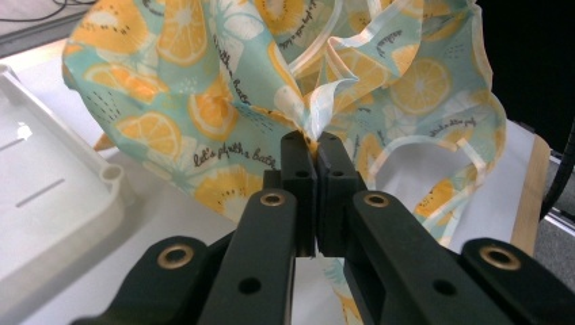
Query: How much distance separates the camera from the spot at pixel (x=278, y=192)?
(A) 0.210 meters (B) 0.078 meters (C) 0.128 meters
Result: B
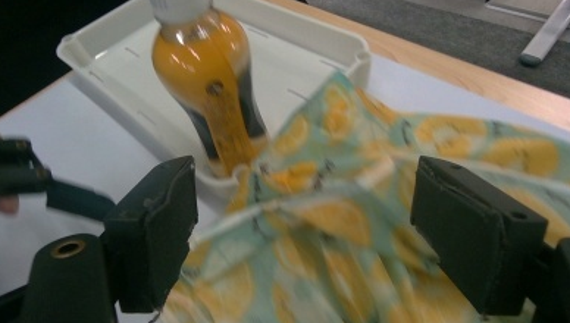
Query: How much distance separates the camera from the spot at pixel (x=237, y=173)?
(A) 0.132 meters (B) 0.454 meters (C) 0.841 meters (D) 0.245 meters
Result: D
